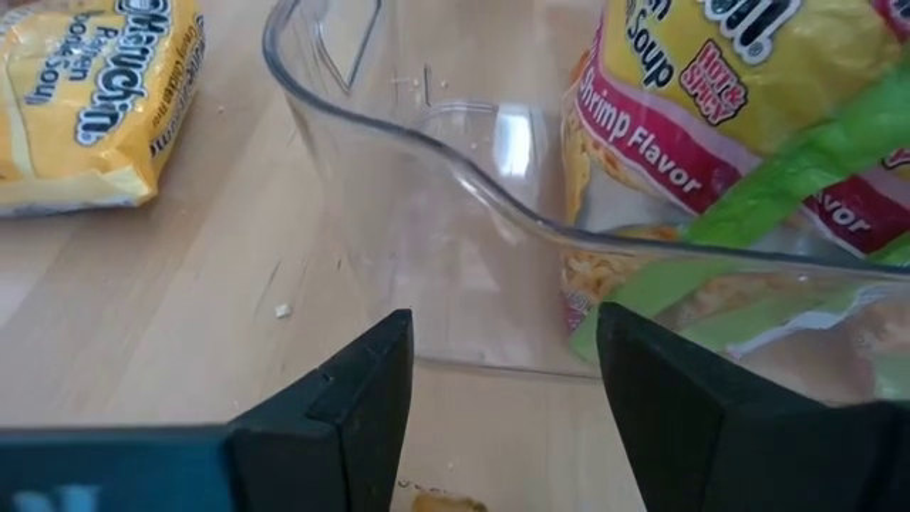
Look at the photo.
> Which side should the gripper move toward to decrease its distance from the green-and-pink Maruchan noodle packet near (x=839, y=148)?
right
> Is the crinkly yellow Maruchan ramen packet near (x=103, y=56) to the left or right of the gripper in the image?
left
> Does a forward translation of 9 cm carry the gripper's fingertips past the point level with the crinkly yellow Maruchan ramen packet near (x=103, y=56)?
nope
> Would you say the crinkly yellow Maruchan ramen packet near (x=103, y=56) is farther from the viewer than the green-and-pink Maruchan noodle packet near (x=839, y=148), or closer to the viewer?
farther
> If the robot picked up the green-and-pink Maruchan noodle packet near (x=839, y=148) and carried it over to the crinkly yellow Maruchan ramen packet near (x=103, y=56), would it move up or down in the image?
up
